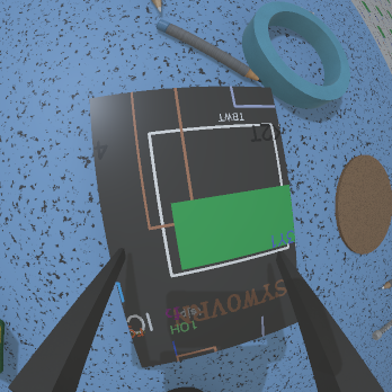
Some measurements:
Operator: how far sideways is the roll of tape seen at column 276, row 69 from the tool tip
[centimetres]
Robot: right 5.2 cm
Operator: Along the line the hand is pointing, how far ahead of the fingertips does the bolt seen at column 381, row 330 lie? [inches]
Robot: 1.1 in
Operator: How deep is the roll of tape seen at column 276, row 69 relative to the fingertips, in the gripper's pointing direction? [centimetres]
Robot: 6.6 cm
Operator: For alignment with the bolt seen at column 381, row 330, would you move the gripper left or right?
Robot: right
